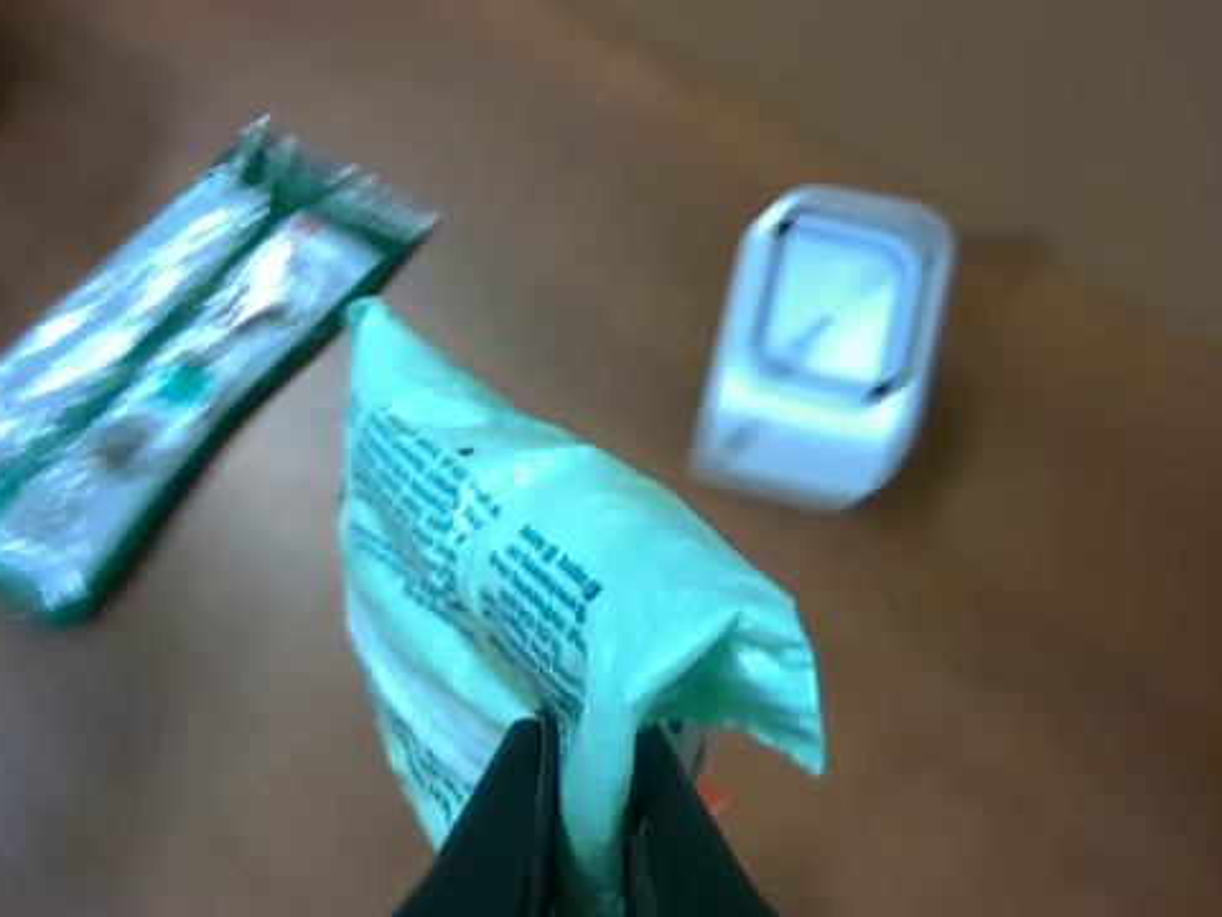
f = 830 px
> Would moving the pale green wipes packet at (x=548, y=589) leftward in the camera view bring it horizontally closer to the white barcode scanner?
no
> Assuming x increases rightward, does the green package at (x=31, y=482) have a smaller x-coordinate than the image's centre pixel?
yes
> Would the green package have to move rightward in the image to sit directly above or below the pale green wipes packet at (x=548, y=589)?
yes
> Pulling the white barcode scanner to centre it in the picture: is the leading edge its left or right side?
left
> If the green package and the pale green wipes packet at (x=548, y=589) were towed in a line straight toward the camera, would the green package be in front?
no
